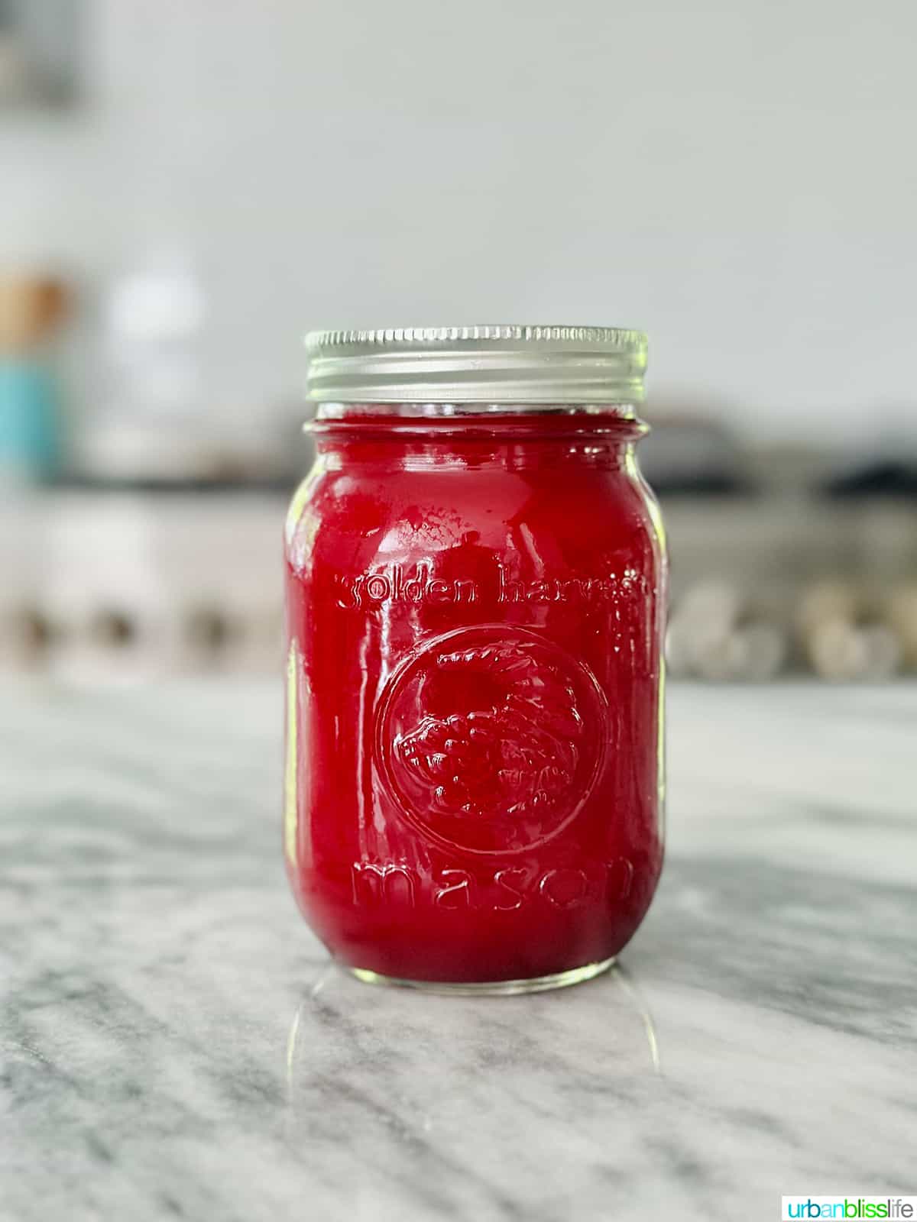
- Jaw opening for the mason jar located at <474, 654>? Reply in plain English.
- Width-wise, the mason jar located at <474, 654> comes in at 76 mm.
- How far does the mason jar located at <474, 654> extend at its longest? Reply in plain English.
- The maximum extent of the mason jar located at <474, 654> is roughly 136 mm.
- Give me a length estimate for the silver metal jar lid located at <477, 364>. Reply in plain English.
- Judging from the image, the silver metal jar lid located at <477, 364> is about 69 mm long.
